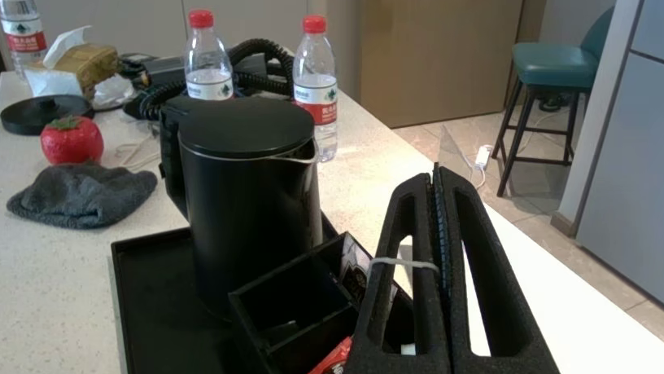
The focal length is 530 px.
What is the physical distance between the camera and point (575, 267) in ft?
5.614

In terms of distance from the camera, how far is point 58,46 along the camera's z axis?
1.011 metres

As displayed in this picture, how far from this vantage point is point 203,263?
0.504 metres

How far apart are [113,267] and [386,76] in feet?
7.670

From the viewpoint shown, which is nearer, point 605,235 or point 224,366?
point 224,366

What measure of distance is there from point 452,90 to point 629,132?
58.54 inches

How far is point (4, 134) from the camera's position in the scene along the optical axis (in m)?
0.918

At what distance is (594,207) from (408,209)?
1822 millimetres

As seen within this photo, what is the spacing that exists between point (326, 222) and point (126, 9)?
6.358 ft

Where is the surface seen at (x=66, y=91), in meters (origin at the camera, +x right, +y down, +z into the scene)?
(-0.466, -0.167, 0.989)

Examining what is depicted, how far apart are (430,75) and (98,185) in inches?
94.64

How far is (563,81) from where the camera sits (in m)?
1.987

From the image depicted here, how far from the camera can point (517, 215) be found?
1997 mm

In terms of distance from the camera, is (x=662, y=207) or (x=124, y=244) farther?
(x=662, y=207)

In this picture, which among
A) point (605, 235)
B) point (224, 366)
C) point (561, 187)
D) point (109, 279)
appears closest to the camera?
point (224, 366)

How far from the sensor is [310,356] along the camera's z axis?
1.383ft

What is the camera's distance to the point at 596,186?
5.529ft

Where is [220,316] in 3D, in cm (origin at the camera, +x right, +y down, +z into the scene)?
(-10.7, 12.6, 51.9)

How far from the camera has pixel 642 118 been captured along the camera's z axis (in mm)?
1486

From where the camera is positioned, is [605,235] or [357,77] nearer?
[605,235]

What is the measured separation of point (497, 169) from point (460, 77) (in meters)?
0.814

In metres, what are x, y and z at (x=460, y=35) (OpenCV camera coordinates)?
(0.702, -0.820, 2.820)

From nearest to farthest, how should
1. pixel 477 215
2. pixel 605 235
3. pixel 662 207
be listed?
pixel 477 215 < pixel 662 207 < pixel 605 235
